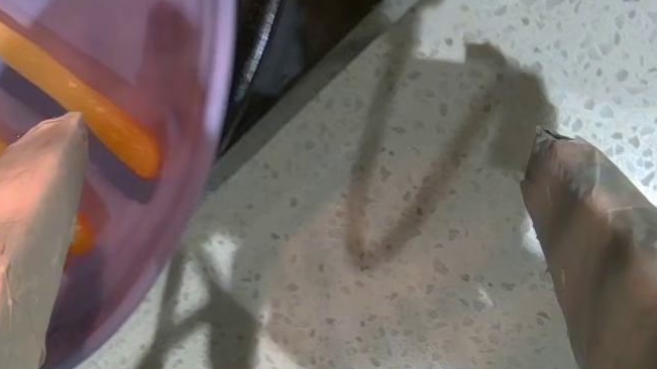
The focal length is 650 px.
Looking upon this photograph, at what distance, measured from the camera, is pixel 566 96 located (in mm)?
184

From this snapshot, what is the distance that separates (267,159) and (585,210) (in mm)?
117

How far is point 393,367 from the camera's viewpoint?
0.205 metres

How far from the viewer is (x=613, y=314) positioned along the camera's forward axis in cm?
9.8

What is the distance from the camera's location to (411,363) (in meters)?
0.204

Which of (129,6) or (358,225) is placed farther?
(358,225)

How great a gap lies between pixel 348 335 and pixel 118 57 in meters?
0.112

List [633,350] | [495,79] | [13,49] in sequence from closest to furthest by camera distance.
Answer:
[633,350]
[13,49]
[495,79]

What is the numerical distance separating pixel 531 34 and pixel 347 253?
0.082 metres

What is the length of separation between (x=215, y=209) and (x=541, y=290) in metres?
0.101

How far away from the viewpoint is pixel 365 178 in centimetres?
20.0

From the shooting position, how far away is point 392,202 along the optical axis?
20.0cm

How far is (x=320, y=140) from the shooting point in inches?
7.95

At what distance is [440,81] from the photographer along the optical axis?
7.54 inches

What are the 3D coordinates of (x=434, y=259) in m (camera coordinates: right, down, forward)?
(0.031, 0.022, 0.199)

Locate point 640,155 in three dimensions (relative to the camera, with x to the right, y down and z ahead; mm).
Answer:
(81, -8, 182)

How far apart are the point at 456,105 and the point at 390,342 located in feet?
0.245

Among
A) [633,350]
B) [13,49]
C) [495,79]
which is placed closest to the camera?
[633,350]

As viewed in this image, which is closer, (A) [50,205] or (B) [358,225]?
(A) [50,205]

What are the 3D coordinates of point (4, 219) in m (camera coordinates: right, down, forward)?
(-0.046, 0.005, 0.088)

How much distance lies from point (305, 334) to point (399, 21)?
0.101m

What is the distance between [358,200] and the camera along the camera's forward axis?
202mm

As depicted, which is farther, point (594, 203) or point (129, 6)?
point (129, 6)
